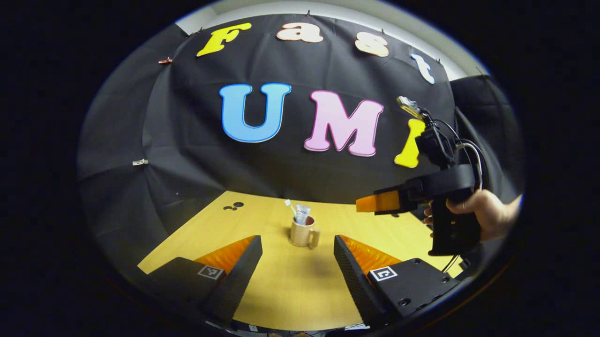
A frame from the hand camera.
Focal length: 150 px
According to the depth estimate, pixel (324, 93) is 0.574m from the camera.
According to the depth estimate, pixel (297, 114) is 0.607m from the camera.
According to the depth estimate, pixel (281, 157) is 0.688m from the camera.
